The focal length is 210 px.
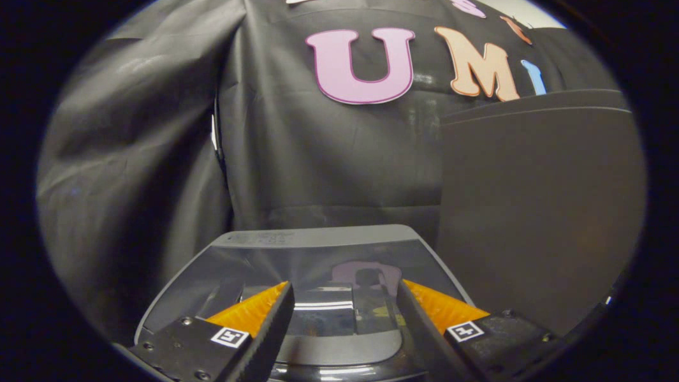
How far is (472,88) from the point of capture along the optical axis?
1.459 ft

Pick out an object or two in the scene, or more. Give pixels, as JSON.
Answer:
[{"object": "glossy washing machine lid", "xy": [317, 267]}]

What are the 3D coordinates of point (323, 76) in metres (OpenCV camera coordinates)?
(-0.046, -0.360, 0.490)

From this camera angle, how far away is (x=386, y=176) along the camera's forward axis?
0.547 meters

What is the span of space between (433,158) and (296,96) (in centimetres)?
42.0

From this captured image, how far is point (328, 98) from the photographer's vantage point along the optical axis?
1.664ft

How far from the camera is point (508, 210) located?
0.539 ft

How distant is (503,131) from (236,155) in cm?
50.3

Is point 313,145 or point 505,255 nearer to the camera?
point 505,255

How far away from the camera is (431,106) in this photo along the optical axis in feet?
1.608

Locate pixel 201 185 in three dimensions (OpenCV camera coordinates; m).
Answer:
(-0.323, -0.017, 0.411)

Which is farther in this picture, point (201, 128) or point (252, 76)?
point (252, 76)

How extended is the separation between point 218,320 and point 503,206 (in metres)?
0.265

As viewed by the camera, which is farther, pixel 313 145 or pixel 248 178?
pixel 313 145

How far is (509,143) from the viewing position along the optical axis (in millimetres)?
153

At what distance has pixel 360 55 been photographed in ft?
1.514

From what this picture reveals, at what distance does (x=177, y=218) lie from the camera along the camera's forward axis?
0.345 m

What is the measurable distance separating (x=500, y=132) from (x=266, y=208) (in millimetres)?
532
